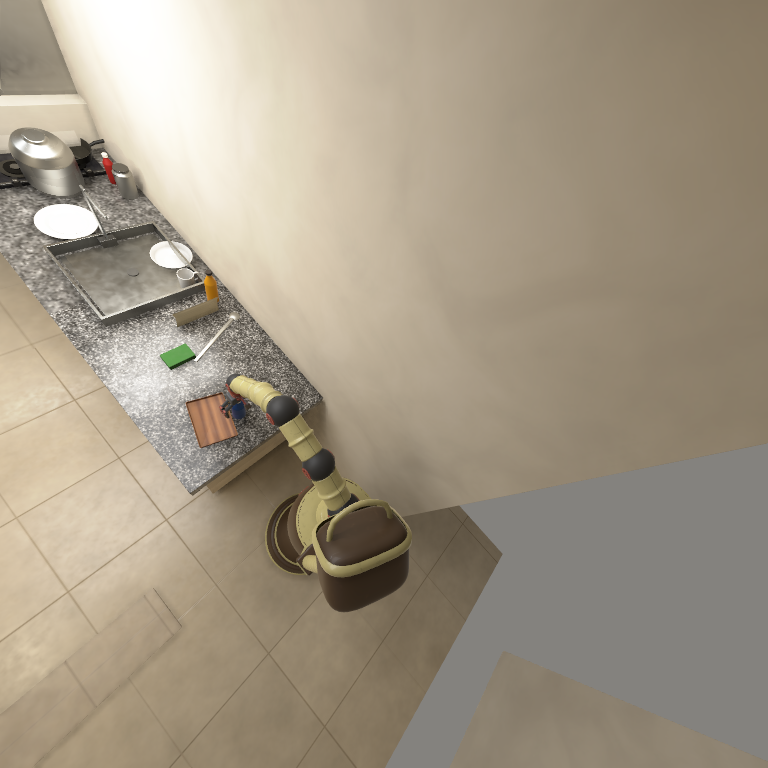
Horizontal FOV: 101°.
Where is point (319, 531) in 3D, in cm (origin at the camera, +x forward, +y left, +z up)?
(56.8, 11.7, -26.9)

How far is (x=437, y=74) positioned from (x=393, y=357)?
79.7 centimetres

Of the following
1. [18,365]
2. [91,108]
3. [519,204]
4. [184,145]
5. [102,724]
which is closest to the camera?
[519,204]

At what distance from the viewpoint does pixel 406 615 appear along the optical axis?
236.4cm

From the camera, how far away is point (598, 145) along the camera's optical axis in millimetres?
536

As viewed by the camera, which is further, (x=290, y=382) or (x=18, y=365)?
(x=18, y=365)

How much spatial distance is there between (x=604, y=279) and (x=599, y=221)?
0.112 metres

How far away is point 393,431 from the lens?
5.072 feet

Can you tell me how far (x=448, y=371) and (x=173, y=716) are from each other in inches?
96.92

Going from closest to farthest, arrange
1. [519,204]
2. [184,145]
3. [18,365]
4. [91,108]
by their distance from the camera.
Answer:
[519,204] → [184,145] → [91,108] → [18,365]

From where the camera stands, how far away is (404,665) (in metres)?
2.223

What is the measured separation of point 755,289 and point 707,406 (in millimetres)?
240

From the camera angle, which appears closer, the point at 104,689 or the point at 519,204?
the point at 519,204

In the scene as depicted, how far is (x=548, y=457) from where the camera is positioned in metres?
0.975

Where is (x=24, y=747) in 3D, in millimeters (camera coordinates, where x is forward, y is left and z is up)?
(1534, 1766, -1786)

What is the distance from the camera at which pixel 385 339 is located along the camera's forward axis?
120.4 centimetres

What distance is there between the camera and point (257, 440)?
166.6 cm

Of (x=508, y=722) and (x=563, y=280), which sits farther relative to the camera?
(x=508, y=722)

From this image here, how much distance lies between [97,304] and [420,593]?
9.456ft

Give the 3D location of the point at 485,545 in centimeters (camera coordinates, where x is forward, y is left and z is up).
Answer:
(282.4, -91.8, -146.1)

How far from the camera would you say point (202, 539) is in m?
2.139

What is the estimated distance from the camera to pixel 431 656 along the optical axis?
90.71 inches

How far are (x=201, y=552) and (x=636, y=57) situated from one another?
110.68 inches
